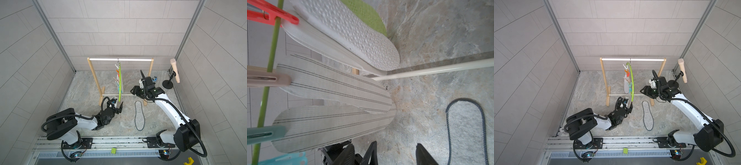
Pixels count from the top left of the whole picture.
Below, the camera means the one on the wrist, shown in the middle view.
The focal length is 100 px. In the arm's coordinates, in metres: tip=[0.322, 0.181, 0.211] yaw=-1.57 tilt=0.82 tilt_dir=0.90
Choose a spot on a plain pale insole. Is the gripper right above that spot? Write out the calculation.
Plain pale insole: at (318, 43)
Going straight down, the gripper lands at: (436, 113)
Error right in the image ≈ -0.107 m
Error up in the image ≈ 0.112 m
Image right, in the arm's axes = (cos(yaw), sin(yaw)) = (cos(-1.57), sin(-1.57)) = (0.001, -1.000)
Image up, in the arm's axes = (-sin(yaw), cos(yaw)) = (1.000, 0.001)
Move = error right * image right + error up * image up = -0.107 * (0.001, -1.000) + 0.112 * (1.000, 0.001) = (0.112, 0.107) m
Target = tip + move = (0.322, 0.181) + (0.112, 0.107) = (0.434, 0.288) m
Length of the move = sqrt(0.112^2 + 0.107^2) = 0.155 m
Lined up (within 0.02 m)? 0.155 >= 0.02, so no
